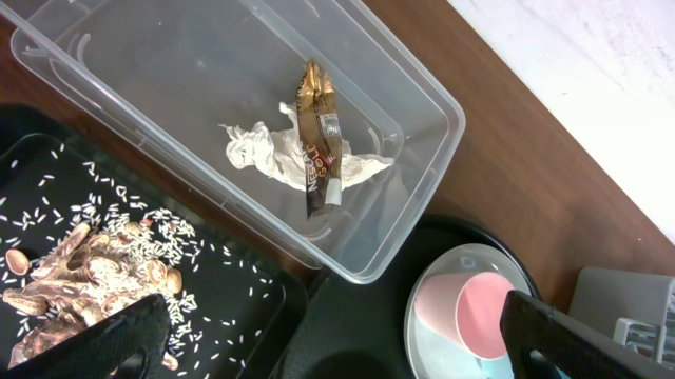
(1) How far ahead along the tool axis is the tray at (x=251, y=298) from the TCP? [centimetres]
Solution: 16.6
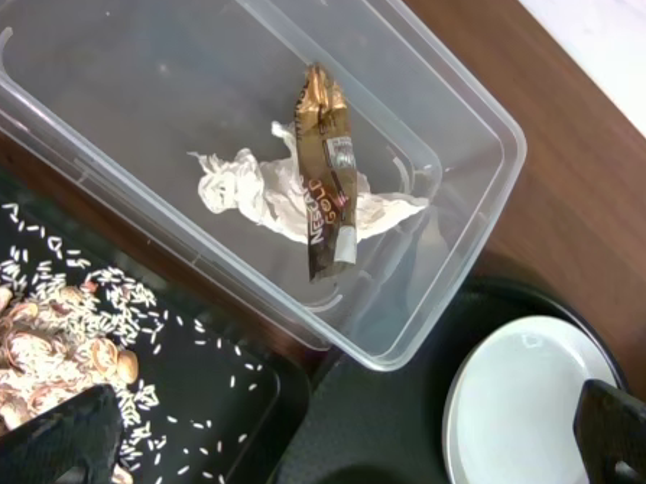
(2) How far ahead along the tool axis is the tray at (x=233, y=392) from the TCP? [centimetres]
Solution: 16.5
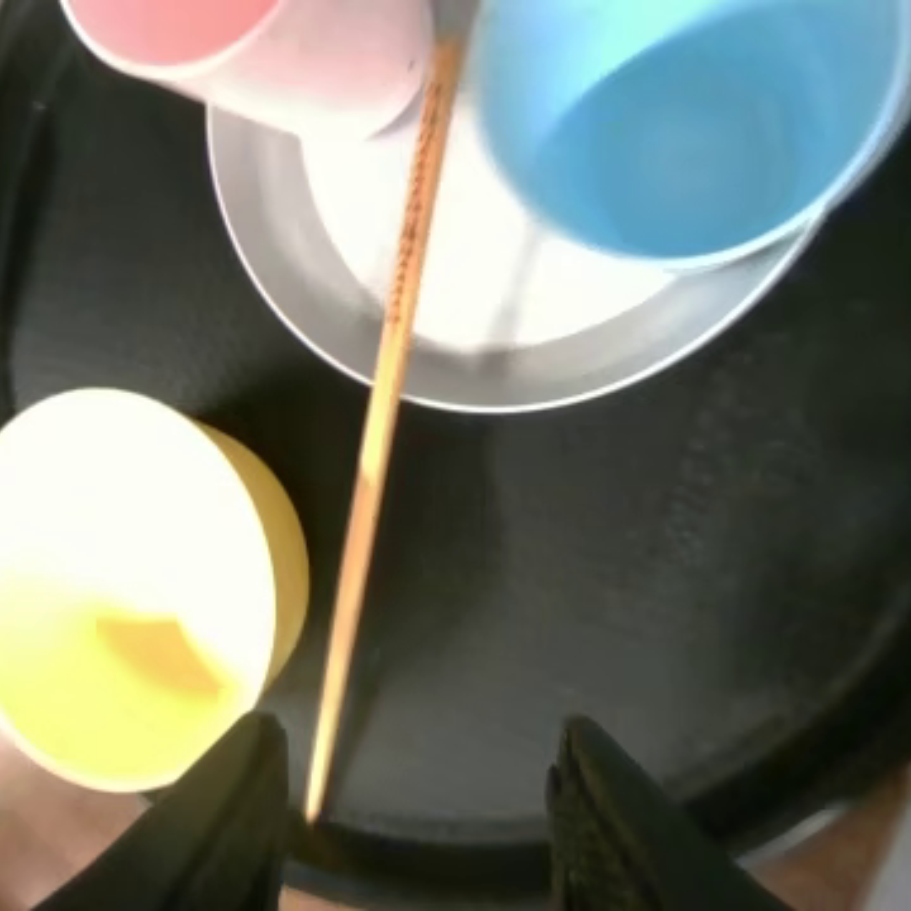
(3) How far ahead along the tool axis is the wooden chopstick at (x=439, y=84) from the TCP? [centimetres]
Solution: 17.4
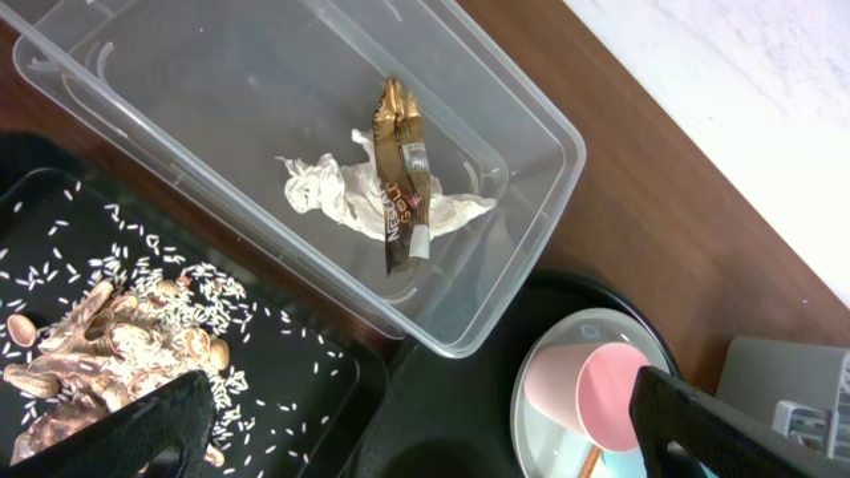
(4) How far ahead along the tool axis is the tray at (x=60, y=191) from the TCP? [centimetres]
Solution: 17.9
